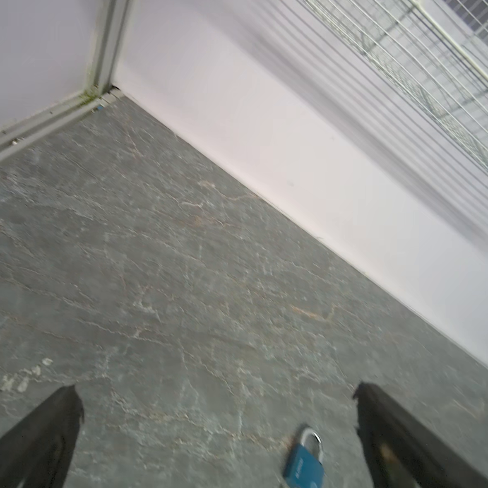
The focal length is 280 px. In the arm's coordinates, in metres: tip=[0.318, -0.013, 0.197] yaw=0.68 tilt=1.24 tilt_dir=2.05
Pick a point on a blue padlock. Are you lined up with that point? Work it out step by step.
Blue padlock: pixel (304, 464)
Going straight down, the gripper lands at: (88, 463)
Gap right in the picture ≈ 0.209 m
Gap up in the picture ≈ 0.004 m
Picture right, in the arm's axes = (cos(yaw), sin(yaw)) = (cos(0.68), sin(0.68)) = (0.778, 0.629)
Picture up, in the arm's axes = (-sin(yaw), cos(yaw)) = (-0.629, 0.778)
Move = gap right * picture right + gap up * picture up = 0.209 * (0.778, 0.629) + 0.004 * (-0.629, 0.778) = (0.160, 0.135) m
Target = tip + move = (0.318, -0.013) + (0.160, 0.135) = (0.478, 0.122) m
Distance to move = sqrt(0.160^2 + 0.135^2) = 0.209 m
Lined up (within 0.02 m)? 0.209 >= 0.02, so no
